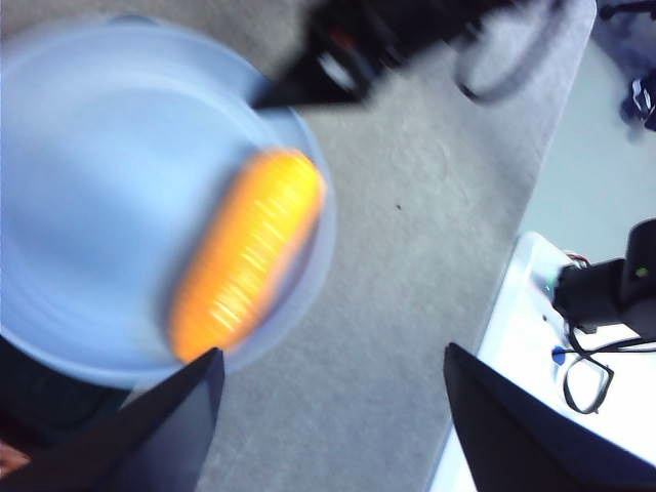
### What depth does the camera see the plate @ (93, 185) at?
About 283 millimetres

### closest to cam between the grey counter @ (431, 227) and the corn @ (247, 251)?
The corn

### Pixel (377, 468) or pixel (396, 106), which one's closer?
Pixel (377, 468)

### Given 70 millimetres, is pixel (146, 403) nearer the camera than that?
No

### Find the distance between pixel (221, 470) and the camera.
About 301 millimetres

